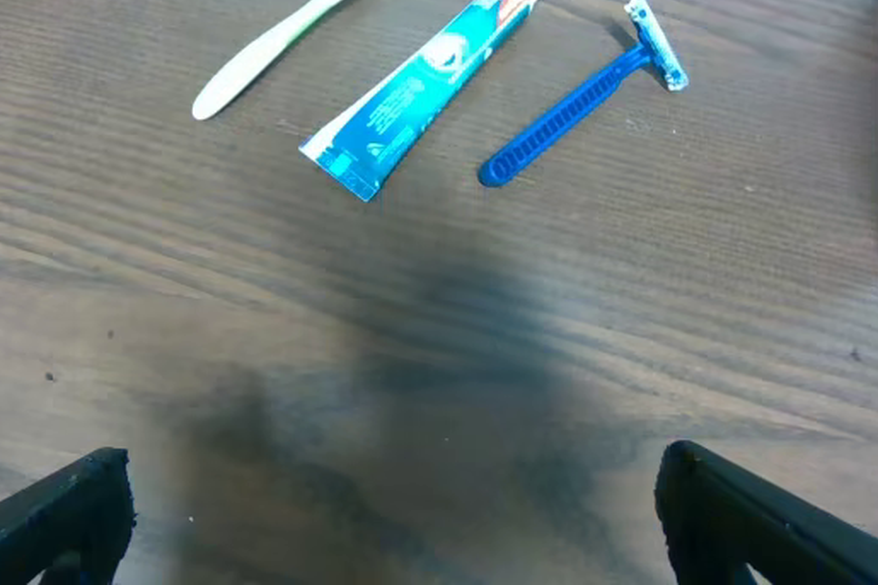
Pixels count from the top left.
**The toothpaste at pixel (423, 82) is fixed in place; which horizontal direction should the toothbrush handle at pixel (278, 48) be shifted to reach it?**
right

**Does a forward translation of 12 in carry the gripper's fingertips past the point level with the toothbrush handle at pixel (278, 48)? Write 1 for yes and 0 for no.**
1

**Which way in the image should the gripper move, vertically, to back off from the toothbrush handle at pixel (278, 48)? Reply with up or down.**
down

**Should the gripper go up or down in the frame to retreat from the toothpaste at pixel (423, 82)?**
down

